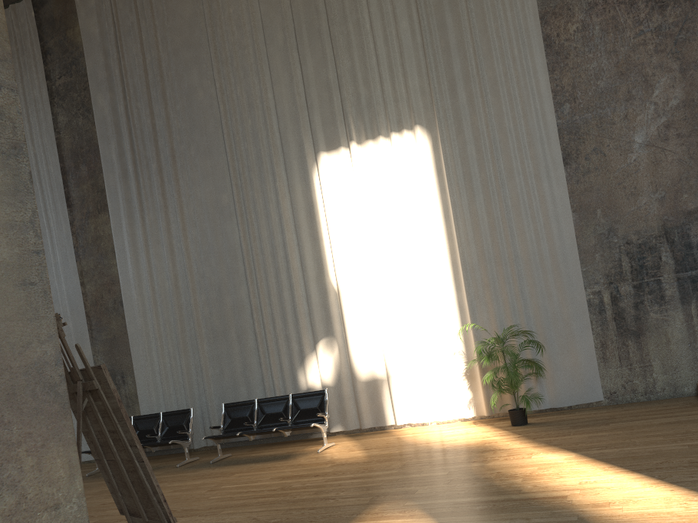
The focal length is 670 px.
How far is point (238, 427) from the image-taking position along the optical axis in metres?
10.1

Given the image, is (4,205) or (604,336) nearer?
(4,205)

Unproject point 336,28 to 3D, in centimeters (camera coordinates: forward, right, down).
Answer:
(1076, -19, -350)

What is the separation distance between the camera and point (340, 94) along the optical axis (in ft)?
35.4

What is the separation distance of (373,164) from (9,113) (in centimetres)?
743

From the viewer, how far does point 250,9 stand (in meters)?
11.4

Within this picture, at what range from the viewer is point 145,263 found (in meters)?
11.9

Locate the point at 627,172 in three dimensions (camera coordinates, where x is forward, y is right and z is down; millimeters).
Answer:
(9281, 3763, -1196)

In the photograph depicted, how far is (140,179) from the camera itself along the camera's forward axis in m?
12.0

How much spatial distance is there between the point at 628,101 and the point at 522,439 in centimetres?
483

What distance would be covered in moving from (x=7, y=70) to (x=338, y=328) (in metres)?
7.57

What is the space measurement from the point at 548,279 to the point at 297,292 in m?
3.88

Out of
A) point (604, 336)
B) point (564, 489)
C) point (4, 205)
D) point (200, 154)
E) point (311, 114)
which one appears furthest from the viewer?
point (200, 154)

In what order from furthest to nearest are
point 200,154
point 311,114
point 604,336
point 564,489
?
1. point 200,154
2. point 311,114
3. point 604,336
4. point 564,489

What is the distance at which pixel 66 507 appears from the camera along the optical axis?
3080 mm

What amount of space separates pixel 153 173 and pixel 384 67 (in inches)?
175

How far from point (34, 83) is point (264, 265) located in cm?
589

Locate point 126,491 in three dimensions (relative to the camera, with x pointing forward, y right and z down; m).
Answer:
(3.85, -1.31, 1.35)

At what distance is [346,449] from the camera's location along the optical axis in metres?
9.03

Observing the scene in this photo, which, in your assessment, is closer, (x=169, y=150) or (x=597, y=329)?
(x=597, y=329)

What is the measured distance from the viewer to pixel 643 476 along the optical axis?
17.0 feet

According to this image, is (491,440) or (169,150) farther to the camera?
(169,150)

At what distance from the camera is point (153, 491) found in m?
3.57
